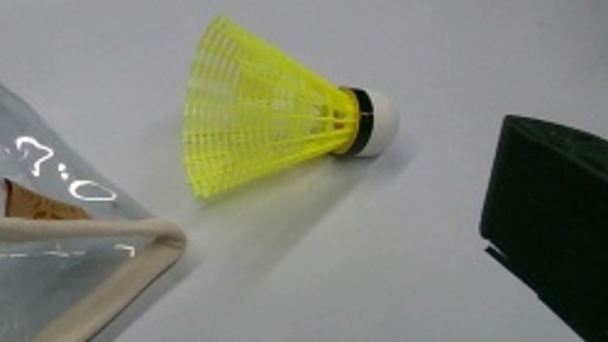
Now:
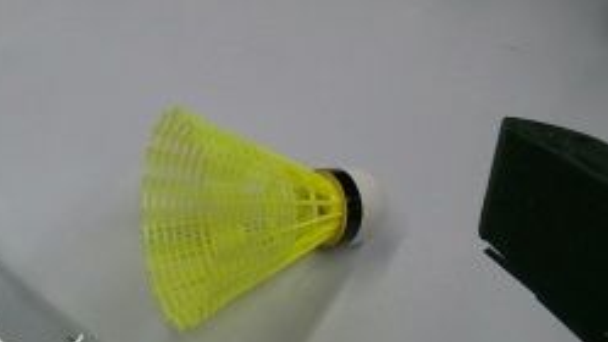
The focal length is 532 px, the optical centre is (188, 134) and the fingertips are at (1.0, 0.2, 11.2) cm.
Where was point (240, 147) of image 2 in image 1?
[273, 61]
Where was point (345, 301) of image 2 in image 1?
[353, 202]
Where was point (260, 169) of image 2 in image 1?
[287, 83]
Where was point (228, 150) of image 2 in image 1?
[262, 64]
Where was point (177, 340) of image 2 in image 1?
[206, 213]
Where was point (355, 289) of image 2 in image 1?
[363, 193]
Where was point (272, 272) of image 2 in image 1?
[290, 165]
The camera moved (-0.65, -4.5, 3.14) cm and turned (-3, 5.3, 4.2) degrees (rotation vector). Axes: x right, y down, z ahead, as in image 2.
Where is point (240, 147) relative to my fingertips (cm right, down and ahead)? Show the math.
In image 1: (273, 61)
Lens distortion: small
With the camera's turn undone = (273, 61) rotated by (3, -5.3, -4.2) degrees = (217, 29)
Shift in y = 29 - 147 = -118 px
Pixels from centre = 29 - 134 = -105 px
Depth = (focal length * move down - pixels from centre * move ahead) / shift = (532 * (-4.5) - (-105) * 3.14) / (-118) = (-2394 - (-329.7)) / (-118) = -2064.3 / (-118) = 17.5 cm
Right of the camera = (x - centre x) * depth / focal length = (240 - 188) * 17.5 / 532 = 1.7 cm
Down from the camera = (y - centre y) * depth / focal length = (147 - 134) * 17.5 / 532 = 0.4 cm
Offset = (right, down, depth) - fingertips = (1.7, 0.4, 17.5) - (1.0, 0.2, 11.2) = (0.7, 0.2, 6.3) cm
Between the fingers? no
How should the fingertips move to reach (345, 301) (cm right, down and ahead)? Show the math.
In image 1: (353, 202)
Lens distortion: small
With the camera's turn undone = (353, 202) rotated by (3, -5.3, -4.2) degrees = (303, 162)
Shift in y = 162 - 301 = -139 px
Pixels from centre = 162 - 134 = 28 px
Depth = (focal length * move down - pixels from centre * move ahead) / shift = (532 * (-4.5) - 28 * 3.14) / (-139) = (-2394 - 87.92) / (-139) = -2481.92 / (-139) = 17.9 cm
Right of the camera = (x - centre x) * depth / focal length = (345 - 188) * 17.9 / 532 = 5.3 cm
Down from the camera = (y - centre y) * depth / focal length = (301 - 134) * 17.9 / 532 = 5.6 cm
Offset = (right, down, depth) - fingertips = (5.3, 5.6, 17.9) - (1.0, 0.2, 11.2) = (4.3, 5.4, 6.7) cm
Between the fingers? no
